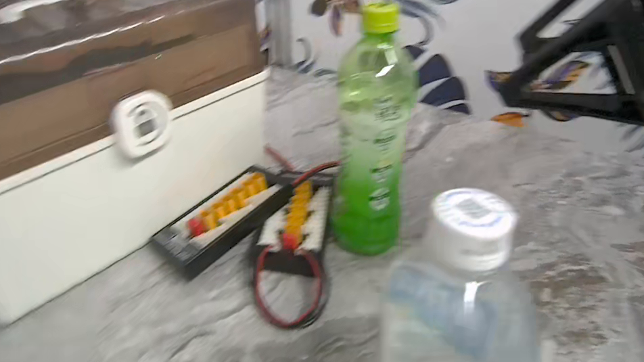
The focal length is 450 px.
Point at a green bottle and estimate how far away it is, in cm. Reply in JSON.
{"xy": [378, 76], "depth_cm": 36.0}
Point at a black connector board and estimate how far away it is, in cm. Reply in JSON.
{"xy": [229, 214], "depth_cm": 45.9}
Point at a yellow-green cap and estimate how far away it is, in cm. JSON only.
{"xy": [383, 11], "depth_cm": 34.7}
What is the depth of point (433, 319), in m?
0.191
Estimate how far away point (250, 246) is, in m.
0.447
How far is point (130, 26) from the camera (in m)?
0.375
